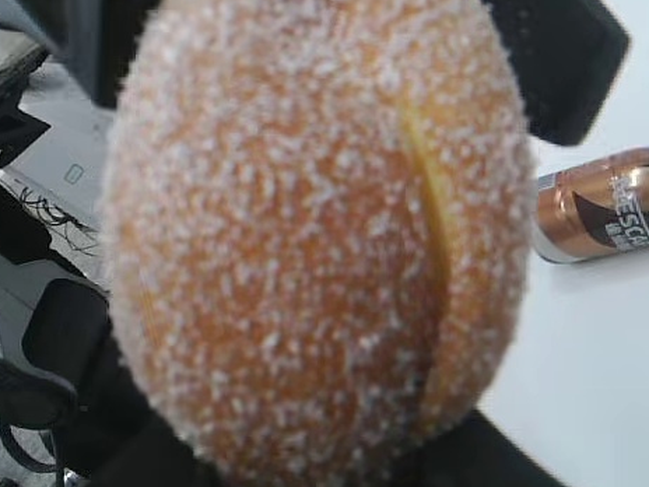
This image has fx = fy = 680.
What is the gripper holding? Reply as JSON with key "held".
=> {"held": "sugar-coated bread or doughnut"}
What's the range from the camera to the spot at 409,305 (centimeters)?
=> 7
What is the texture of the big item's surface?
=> It is covered in grainy white specks that look like sugar.
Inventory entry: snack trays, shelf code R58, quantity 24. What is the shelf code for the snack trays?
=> Shelf code R58
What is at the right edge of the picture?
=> It is a copper-brown drinks can lying on its side.
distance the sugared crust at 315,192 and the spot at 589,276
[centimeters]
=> 42
